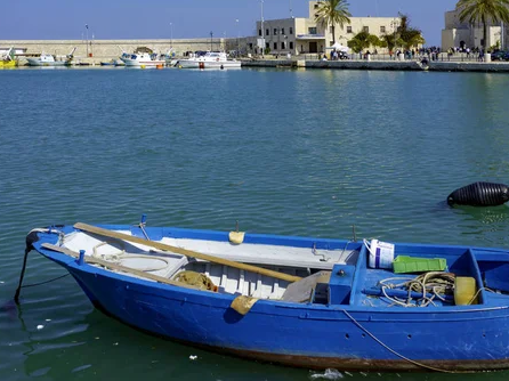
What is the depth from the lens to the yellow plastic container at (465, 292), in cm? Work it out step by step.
Edges: (465, 276), (465, 305)
True size parallel to the image plane ≈ 34.4 cm
Size in pixels = 305 - 276 = 29 px
Focal length ≈ 710 px
Depth = focal length · true size / size in pixels = 710 · 34.4 / 29 = 842.2 cm
